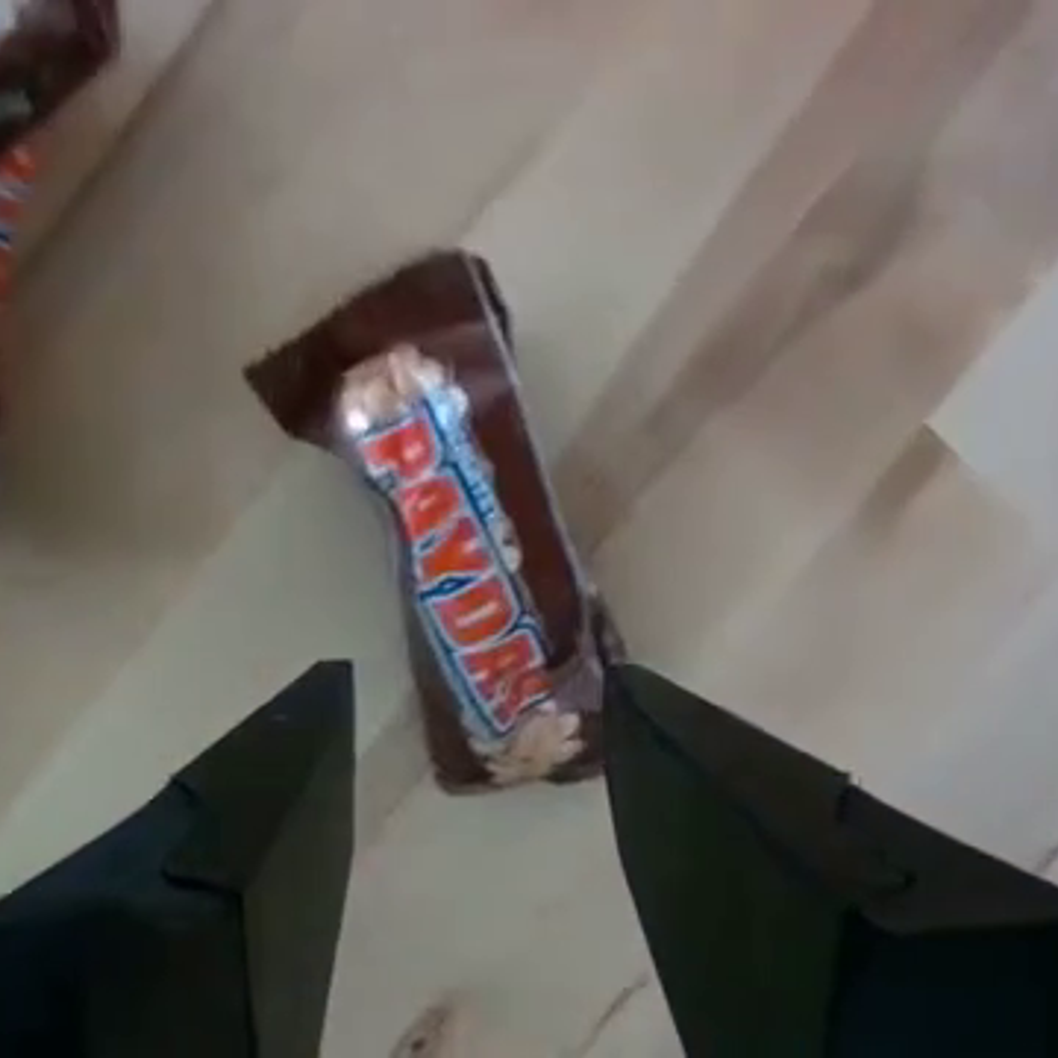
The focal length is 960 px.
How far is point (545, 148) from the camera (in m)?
0.162
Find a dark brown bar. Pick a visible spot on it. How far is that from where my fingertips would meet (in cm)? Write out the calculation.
Where the fingertips would meet: pixel (484, 704), depth ≈ 11.0 cm
Dark brown bar: pixel (448, 501), depth ≈ 14.3 cm
Ahead = object depth - fingertip depth = 14.3 - 11.0 = 3.3 cm
Right of the fingertips ≈ -0.2 cm
Down from the fingertips ≈ -2.5 cm
Total distance = sqrt(ahead^2 + right^2 + down^2) = sqrt(3.3^2 + (-0.2)^2 + (-2.5)^2) = 4.1 cm
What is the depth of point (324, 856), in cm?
8.4
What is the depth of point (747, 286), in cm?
17.0
